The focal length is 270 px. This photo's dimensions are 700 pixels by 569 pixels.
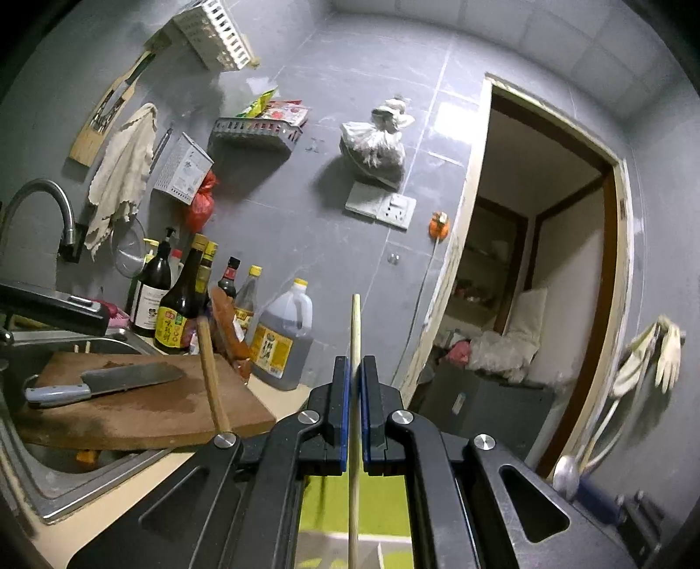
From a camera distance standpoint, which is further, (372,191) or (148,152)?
(372,191)

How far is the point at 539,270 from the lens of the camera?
155.0 cm

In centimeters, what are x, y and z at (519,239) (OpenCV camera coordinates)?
(134.5, -45.3, 182.1)

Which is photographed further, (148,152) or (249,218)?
(249,218)

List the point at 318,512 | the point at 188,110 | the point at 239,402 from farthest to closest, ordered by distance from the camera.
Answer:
the point at 188,110
the point at 239,402
the point at 318,512

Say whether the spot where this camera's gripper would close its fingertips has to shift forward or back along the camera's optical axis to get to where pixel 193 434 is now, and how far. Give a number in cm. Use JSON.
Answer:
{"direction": "forward", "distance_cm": 11.6}

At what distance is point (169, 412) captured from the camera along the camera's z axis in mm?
264

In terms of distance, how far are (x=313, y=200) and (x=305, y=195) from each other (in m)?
0.030

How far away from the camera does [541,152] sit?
1.250m

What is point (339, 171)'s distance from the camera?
27.13 inches

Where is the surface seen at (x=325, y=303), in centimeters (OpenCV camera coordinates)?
(-6.5, 2.0, 67.3)

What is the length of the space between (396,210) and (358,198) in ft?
0.337

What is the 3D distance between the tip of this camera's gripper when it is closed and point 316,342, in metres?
0.553

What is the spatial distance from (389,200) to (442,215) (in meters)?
0.143

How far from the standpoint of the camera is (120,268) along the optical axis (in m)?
0.476

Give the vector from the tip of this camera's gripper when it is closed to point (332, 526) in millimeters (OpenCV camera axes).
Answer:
(-20, 211, 76)

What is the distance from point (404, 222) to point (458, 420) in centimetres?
87.1

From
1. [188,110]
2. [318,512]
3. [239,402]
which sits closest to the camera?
[318,512]

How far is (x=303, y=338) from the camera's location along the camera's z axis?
0.588 meters

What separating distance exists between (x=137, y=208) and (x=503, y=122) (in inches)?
71.74

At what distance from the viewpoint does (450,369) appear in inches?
51.01

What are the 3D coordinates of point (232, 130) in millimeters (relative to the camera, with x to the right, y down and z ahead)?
(-342, -475, 609)

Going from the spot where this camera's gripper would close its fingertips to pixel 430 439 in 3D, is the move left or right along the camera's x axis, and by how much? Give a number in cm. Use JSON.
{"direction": "right", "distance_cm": 2.3}

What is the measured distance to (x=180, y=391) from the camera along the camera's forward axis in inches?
12.64

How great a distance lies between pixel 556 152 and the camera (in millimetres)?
1157

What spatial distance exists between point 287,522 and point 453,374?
4.456 ft

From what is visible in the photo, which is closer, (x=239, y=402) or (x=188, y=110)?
(x=239, y=402)
